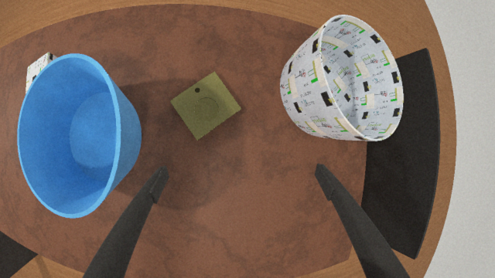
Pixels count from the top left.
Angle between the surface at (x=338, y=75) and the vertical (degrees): 90
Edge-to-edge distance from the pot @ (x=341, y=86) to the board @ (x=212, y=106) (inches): 2.9
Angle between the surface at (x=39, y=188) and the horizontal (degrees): 81
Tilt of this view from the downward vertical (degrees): 14
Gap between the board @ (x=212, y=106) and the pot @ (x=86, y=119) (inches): 2.2
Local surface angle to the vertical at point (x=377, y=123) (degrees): 1
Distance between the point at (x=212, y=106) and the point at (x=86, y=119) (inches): 8.6
